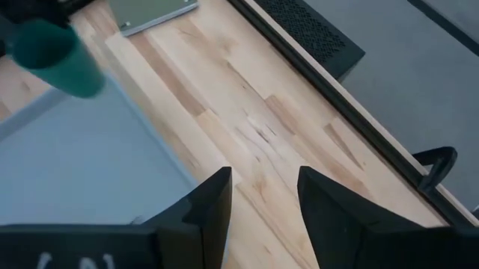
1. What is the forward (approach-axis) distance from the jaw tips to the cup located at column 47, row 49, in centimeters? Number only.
25.5
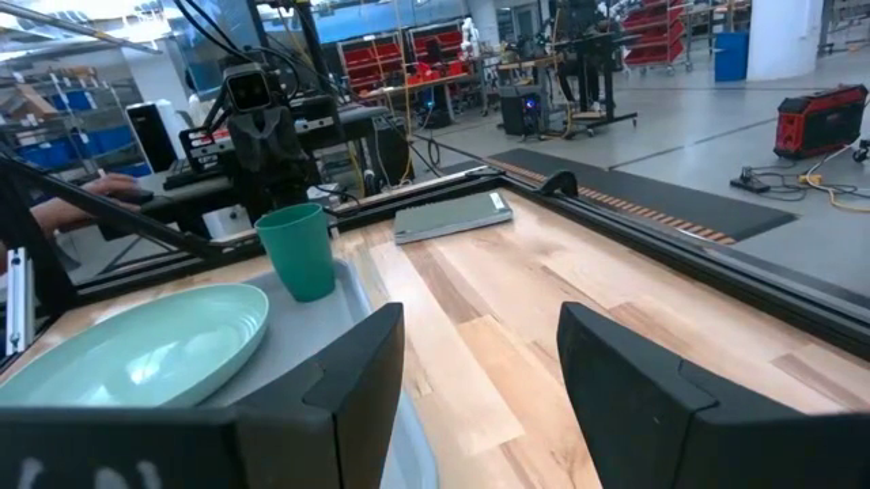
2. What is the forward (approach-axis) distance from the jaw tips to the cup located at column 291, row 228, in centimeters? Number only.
36.9
